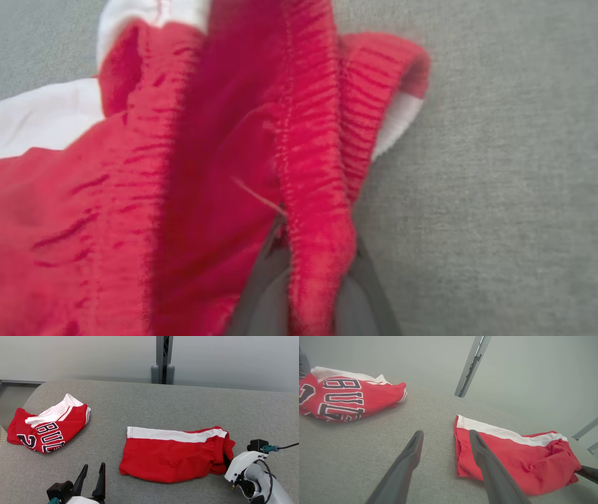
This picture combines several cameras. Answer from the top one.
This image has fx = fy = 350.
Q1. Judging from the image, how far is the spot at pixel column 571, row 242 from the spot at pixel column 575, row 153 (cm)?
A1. 2.1 cm

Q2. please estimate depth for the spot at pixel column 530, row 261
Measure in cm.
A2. 7.9 cm

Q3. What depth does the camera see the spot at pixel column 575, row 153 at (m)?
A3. 0.081 m

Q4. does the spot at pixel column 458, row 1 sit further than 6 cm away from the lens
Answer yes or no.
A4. yes

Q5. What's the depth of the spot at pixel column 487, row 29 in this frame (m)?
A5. 0.100 m

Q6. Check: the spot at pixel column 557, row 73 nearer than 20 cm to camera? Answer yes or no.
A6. yes

